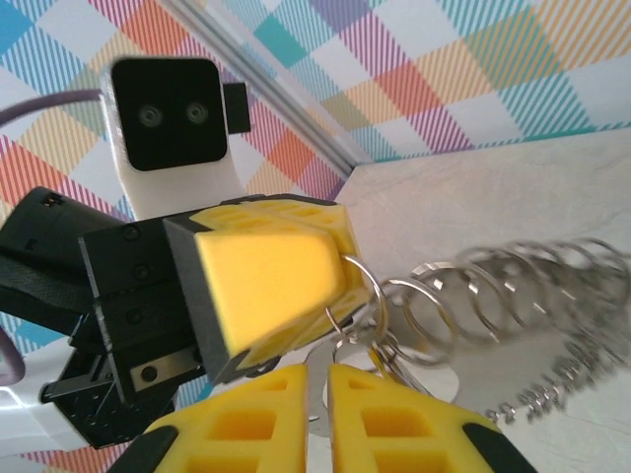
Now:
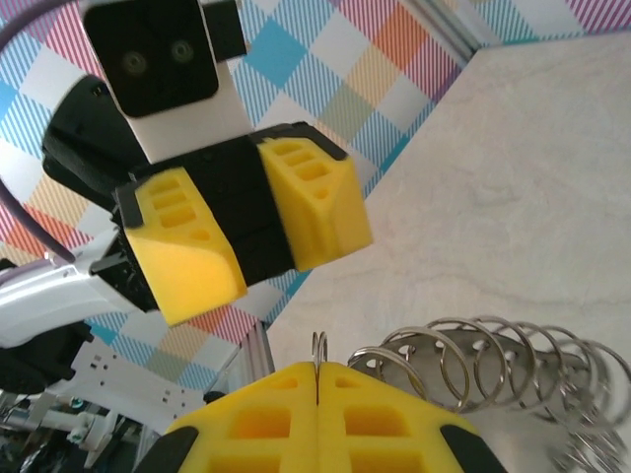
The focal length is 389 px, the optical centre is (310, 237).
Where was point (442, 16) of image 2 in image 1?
[324, 140]
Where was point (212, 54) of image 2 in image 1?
moved
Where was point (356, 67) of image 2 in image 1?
[254, 179]
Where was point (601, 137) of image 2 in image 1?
[461, 224]
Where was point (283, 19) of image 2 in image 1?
hidden
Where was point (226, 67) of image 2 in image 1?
moved
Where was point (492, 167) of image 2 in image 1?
[382, 256]
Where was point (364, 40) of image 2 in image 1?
[260, 157]
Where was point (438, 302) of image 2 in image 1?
hidden
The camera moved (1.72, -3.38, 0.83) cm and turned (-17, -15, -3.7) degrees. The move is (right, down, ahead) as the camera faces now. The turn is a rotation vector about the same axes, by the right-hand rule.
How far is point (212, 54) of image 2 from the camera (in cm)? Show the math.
Same point in image 1: it moved, so can't triangulate
Depth: about 15.5 cm
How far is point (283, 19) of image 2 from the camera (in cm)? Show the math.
Same point in image 1: hidden, so can't triangulate
Depth: about 68.3 cm
